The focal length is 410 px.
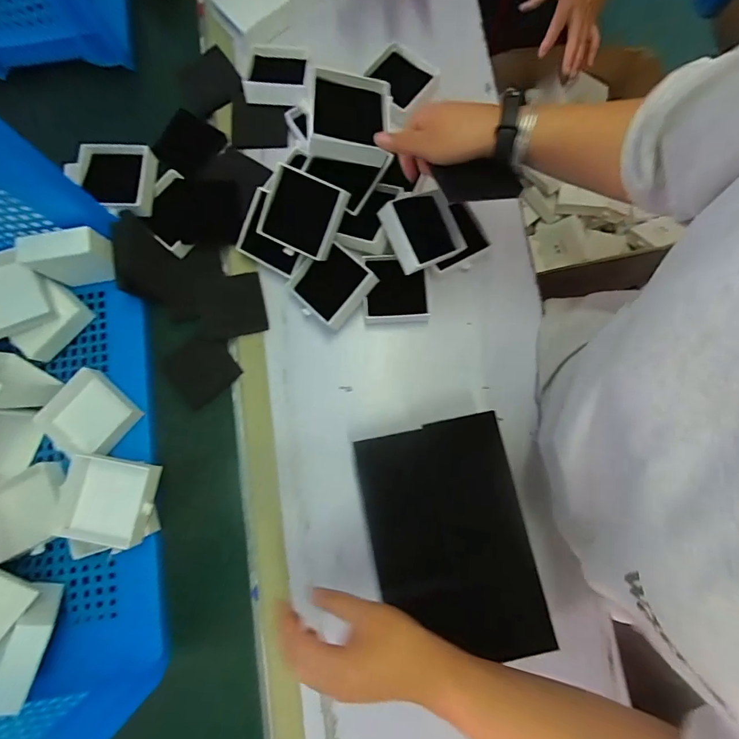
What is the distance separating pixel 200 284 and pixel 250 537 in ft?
1.136

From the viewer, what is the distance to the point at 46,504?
50.8 cm

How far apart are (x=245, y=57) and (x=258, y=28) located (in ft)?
0.139

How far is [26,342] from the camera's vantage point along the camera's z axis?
52.4 cm

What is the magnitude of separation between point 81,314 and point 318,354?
31.0cm

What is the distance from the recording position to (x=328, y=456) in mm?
557

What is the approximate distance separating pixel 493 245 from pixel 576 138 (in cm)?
20.2

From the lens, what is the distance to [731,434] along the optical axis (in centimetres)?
20.5

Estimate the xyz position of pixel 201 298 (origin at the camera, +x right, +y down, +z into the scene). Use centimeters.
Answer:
(-22.7, -9.5, 55.6)

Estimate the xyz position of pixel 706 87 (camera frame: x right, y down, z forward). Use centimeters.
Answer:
(23.8, -19.9, 29.1)

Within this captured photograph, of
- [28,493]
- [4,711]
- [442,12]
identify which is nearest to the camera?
[4,711]

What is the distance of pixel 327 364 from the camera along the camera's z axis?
56.8 centimetres

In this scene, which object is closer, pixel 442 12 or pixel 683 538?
pixel 683 538

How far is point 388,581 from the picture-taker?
1.435 ft

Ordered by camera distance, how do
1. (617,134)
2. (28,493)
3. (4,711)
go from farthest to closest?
(28,493) > (4,711) > (617,134)

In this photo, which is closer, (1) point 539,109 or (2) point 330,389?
(1) point 539,109

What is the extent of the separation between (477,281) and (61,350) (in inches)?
22.77

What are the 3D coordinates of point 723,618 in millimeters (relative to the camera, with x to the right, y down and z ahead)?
(172, 121, 200)

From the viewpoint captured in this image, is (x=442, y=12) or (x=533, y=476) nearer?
(x=533, y=476)

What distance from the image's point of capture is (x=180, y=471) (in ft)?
1.955

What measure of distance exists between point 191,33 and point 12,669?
36.06 inches

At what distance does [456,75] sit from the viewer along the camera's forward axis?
2.758ft

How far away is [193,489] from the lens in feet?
2.025
